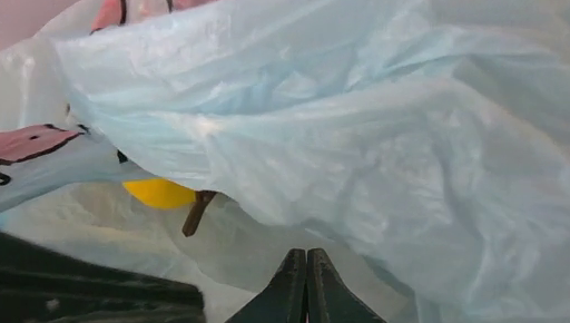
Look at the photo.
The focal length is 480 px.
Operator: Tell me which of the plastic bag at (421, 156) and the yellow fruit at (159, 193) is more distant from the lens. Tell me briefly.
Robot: Looks like the yellow fruit.
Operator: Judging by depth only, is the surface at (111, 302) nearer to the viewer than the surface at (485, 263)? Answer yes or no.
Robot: no
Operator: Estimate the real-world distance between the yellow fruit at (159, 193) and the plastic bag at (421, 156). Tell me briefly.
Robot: 20.3 cm or so.
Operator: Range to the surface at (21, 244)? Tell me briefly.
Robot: About 13.0 cm from the camera.
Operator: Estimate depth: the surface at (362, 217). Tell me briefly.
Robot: Around 12.6 cm.
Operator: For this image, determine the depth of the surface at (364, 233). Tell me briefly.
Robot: Roughly 12.6 cm.
